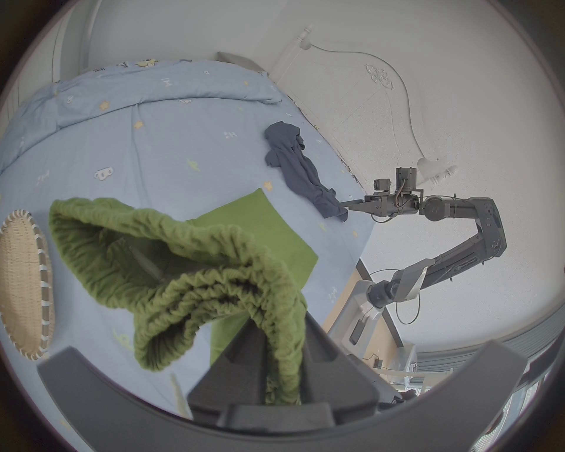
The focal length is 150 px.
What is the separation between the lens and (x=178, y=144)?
1.144 ft

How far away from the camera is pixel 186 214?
0.989 feet

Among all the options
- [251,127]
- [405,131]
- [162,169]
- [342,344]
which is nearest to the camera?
[162,169]

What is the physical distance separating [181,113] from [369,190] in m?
1.109

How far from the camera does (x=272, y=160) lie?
0.514 metres

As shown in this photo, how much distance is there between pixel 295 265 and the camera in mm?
400

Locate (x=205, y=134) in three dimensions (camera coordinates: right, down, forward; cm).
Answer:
(-24.7, -29.8, 41.5)

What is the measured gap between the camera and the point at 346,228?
0.630 meters

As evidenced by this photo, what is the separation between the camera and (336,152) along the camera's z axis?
0.954 m

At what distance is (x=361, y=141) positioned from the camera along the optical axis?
0.846m

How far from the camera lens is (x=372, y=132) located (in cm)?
77.9

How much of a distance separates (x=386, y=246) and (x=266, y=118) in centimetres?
116.9

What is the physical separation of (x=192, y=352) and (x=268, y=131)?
712 millimetres

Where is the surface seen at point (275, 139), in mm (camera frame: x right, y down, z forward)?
(-27, -330, 533)

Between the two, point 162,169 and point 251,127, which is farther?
point 251,127

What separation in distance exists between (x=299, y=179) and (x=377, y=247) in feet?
3.069

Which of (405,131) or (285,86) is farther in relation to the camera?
(285,86)

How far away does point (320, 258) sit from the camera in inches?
18.68

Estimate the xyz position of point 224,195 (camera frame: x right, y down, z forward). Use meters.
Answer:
(-0.149, -0.078, 0.374)

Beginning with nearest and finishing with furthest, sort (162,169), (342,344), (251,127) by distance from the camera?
(162,169) → (342,344) → (251,127)

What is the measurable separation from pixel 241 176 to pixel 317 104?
94.4 centimetres

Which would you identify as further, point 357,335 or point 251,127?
point 251,127

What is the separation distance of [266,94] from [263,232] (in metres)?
0.786
